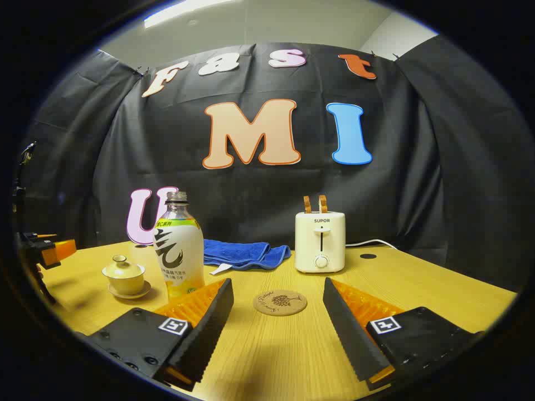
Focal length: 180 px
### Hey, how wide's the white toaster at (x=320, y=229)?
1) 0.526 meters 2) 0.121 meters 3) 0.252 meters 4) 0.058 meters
2) 0.121 meters

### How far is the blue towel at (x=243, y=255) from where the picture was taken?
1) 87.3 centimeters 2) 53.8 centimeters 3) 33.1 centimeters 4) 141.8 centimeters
2) 53.8 centimeters

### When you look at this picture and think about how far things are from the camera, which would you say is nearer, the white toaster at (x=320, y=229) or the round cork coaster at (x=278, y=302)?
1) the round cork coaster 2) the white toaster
1) the round cork coaster

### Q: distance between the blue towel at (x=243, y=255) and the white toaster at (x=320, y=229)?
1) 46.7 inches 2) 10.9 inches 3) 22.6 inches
2) 10.9 inches

